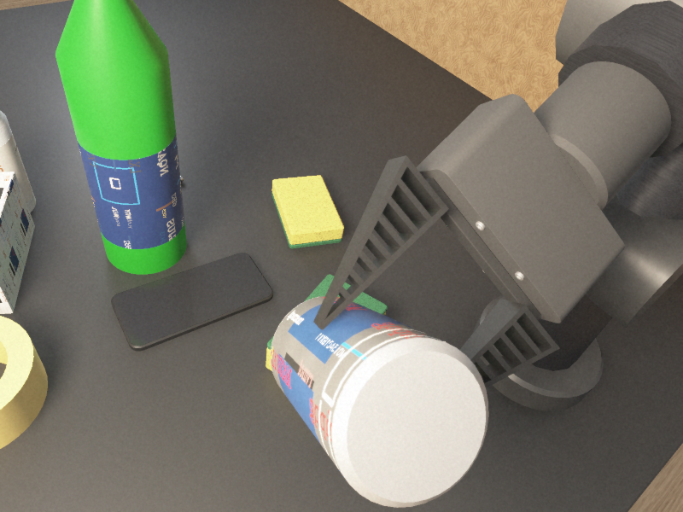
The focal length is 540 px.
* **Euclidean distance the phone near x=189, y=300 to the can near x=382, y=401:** 0.408 m
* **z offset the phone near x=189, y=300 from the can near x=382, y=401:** 0.369 m
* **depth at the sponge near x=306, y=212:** 0.659 m
